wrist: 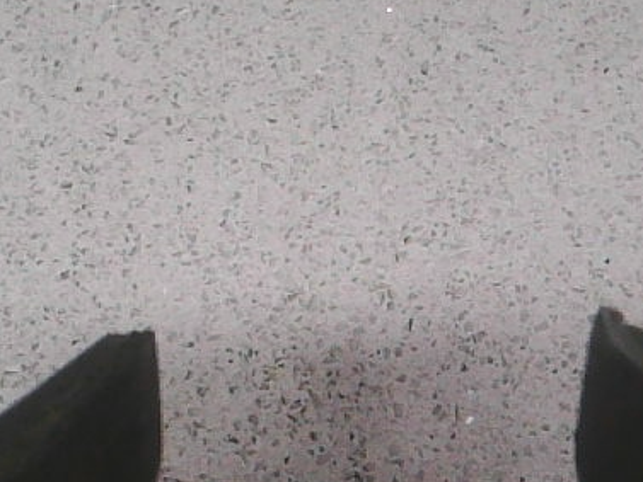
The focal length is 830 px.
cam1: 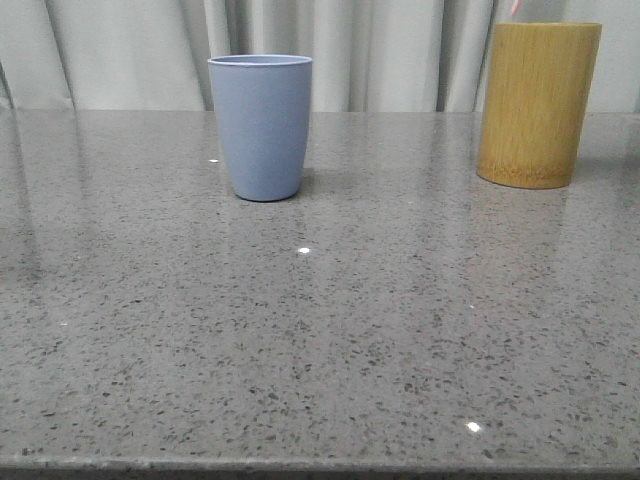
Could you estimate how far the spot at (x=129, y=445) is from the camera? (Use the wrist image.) About 10.8 cm
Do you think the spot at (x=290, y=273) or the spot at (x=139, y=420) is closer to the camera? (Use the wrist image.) The spot at (x=139, y=420)
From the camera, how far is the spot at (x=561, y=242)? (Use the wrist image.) About 25.8 cm
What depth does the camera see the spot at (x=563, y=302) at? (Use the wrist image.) About 25.1 cm
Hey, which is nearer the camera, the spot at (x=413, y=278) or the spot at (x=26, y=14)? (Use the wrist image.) The spot at (x=413, y=278)
